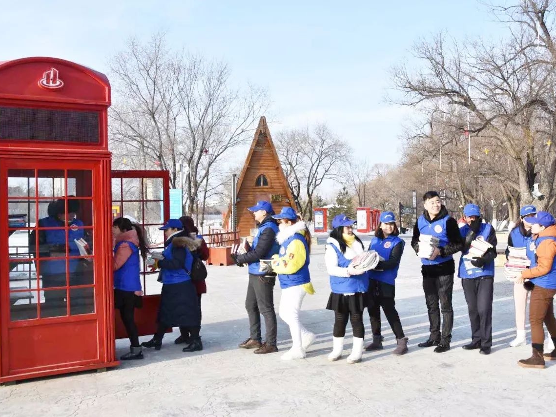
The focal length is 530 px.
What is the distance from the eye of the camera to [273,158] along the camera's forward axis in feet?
94.5

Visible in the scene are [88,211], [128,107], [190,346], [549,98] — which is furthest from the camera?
[128,107]

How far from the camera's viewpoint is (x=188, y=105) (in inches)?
886

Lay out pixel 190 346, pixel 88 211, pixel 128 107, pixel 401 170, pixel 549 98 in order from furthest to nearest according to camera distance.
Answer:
pixel 401 170
pixel 128 107
pixel 549 98
pixel 190 346
pixel 88 211

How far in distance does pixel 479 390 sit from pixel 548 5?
18204 mm

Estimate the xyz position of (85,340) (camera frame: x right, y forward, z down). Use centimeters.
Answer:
(-196, 537, 134)

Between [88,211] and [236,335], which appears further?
[236,335]

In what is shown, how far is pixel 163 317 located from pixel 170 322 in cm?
11

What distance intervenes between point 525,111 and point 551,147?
7.04 feet

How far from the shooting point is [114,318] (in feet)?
20.5

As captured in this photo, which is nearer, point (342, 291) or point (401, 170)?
point (342, 291)

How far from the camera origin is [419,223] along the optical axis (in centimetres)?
621

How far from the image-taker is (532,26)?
1903 cm

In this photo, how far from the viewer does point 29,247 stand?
5226mm

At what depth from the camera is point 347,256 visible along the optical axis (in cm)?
557

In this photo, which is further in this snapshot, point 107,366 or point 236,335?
point 236,335

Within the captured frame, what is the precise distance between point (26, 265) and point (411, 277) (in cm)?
953

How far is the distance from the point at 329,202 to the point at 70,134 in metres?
74.1

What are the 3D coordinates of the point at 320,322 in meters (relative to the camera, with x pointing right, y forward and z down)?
(0.64, 7.86, 1.71)

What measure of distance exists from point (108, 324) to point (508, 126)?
20.8m

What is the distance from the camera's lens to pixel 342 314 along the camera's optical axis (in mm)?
5653

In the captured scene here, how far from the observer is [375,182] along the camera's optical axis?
230ft

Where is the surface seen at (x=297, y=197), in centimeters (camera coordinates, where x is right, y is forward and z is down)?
(176, 4855, -106)
